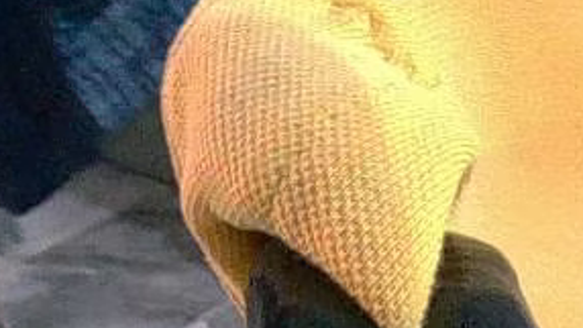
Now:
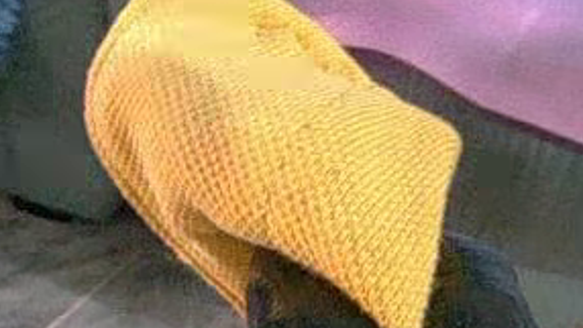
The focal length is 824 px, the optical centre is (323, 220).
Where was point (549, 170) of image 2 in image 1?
out of view
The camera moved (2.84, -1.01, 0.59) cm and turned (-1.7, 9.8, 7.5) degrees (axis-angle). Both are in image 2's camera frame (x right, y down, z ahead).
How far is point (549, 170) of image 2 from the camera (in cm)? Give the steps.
Same point in image 1: out of view, so can't triangulate
Depth: about 88.6 cm
